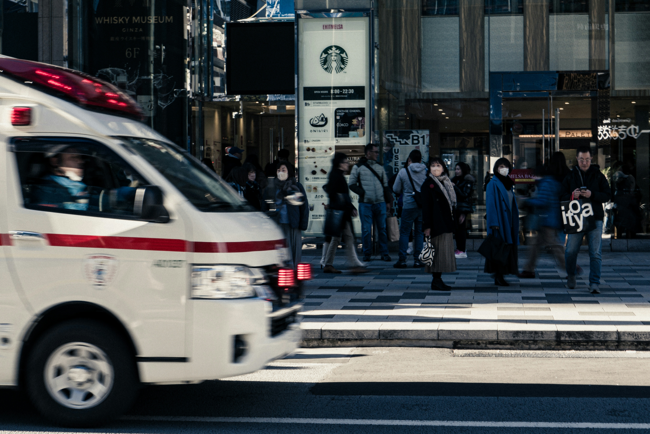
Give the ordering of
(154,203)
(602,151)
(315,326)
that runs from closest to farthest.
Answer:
(154,203) → (315,326) → (602,151)

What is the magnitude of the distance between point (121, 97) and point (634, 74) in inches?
491

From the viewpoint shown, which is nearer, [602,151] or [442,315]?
[442,315]

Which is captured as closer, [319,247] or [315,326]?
[315,326]

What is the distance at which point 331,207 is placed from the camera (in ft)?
37.5

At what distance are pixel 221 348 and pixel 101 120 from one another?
1734 millimetres

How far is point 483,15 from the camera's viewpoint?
52.4ft

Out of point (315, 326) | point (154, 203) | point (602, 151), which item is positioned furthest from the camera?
point (602, 151)

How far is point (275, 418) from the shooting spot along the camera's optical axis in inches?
207

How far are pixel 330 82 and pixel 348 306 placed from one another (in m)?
6.53

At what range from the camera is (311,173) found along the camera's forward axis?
15.0 metres

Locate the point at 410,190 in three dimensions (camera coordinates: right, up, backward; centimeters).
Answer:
(136, 43, -1267)

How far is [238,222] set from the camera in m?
5.27

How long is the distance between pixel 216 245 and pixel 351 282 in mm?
6523

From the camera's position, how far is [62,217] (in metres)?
5.08

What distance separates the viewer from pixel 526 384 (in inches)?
240

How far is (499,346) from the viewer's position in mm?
7641

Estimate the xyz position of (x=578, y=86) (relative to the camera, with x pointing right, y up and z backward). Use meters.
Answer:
(4.89, 2.51, -15.27)

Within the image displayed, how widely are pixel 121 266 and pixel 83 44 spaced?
12.6 metres

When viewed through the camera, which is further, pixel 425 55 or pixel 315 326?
pixel 425 55

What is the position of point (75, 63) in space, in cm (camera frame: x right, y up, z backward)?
(-510, 313, -1622)

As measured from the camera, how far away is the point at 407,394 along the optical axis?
587 cm

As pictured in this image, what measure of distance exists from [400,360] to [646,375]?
2038 millimetres
